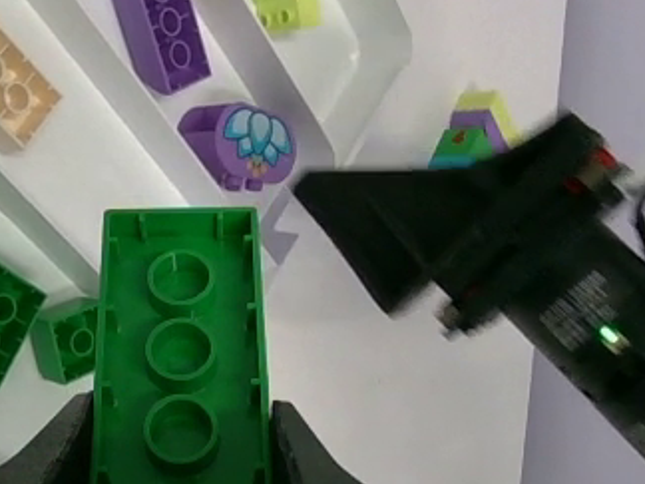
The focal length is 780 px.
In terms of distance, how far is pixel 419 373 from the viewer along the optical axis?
0.644m

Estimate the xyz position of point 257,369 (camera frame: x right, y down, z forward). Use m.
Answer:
(-0.012, 0.023, 0.142)

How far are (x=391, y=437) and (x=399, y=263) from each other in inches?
12.77

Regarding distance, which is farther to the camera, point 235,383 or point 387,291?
point 387,291

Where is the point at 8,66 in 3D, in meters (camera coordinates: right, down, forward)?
(-0.130, -0.073, 0.317)

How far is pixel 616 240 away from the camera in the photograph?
334 mm

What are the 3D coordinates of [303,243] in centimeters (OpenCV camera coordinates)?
(-1.3, 0.2, 51.8)

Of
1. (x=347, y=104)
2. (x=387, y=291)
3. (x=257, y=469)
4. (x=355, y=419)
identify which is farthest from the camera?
(x=355, y=419)

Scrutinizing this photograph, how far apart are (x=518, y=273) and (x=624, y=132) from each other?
21.76 inches

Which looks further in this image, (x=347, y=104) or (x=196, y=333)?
(x=347, y=104)

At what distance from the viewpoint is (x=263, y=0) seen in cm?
46.2

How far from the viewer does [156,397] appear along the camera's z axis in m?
0.135

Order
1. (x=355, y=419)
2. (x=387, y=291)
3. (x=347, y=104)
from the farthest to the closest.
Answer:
(x=355, y=419) > (x=347, y=104) > (x=387, y=291)

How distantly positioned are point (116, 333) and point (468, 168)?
0.657ft

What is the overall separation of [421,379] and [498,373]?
0.469 ft

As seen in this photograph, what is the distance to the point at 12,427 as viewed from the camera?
346mm

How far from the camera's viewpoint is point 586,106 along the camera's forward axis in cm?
83.9

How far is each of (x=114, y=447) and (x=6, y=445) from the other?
0.827 feet

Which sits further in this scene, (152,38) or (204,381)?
(152,38)

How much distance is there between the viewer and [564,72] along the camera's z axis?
0.854 meters

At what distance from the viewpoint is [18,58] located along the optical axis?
321 millimetres

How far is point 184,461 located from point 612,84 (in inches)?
31.06

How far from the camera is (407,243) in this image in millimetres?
321
